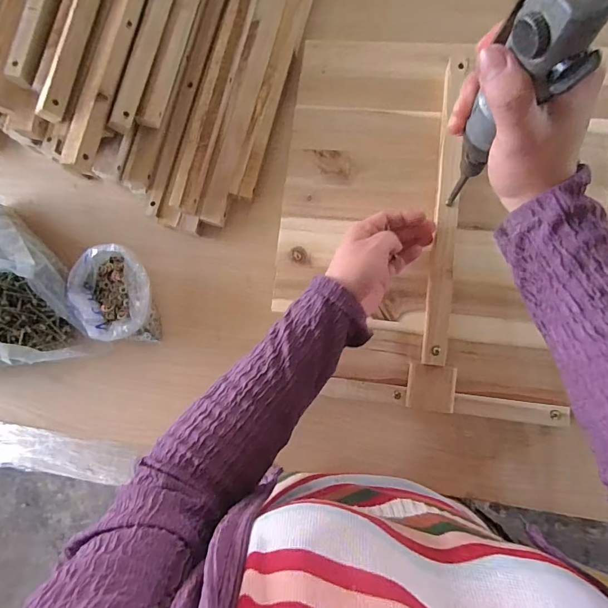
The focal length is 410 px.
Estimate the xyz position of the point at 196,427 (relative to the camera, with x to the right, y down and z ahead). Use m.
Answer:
(-0.085, 0.098, 0.321)

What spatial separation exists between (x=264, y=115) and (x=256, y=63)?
0.229 ft

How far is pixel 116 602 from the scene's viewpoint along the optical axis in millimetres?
197

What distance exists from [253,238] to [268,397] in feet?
0.71

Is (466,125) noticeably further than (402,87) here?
No

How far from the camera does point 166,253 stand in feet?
1.65

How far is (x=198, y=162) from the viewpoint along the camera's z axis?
0.47m

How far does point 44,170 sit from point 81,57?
0.534 ft

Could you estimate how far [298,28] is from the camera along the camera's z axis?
1.645ft

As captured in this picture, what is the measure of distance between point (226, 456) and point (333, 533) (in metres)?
0.11

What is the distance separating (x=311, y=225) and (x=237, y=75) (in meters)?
0.21

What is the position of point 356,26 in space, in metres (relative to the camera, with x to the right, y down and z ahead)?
(0.064, -0.340, 0.496)

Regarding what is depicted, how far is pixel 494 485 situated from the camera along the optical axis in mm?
428

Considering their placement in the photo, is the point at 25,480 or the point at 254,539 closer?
the point at 254,539

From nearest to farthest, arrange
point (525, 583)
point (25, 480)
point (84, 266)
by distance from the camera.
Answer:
point (525, 583) → point (84, 266) → point (25, 480)

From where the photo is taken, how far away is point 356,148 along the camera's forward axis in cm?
46.8

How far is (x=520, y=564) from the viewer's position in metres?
0.24

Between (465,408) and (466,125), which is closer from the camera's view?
(466,125)

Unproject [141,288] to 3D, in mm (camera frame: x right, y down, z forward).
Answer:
(-184, -17, 457)

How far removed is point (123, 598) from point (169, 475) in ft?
0.34

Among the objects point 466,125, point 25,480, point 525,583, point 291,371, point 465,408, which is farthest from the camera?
point 25,480

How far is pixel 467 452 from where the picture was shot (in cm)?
43.3

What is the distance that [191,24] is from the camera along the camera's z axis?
0.48 m
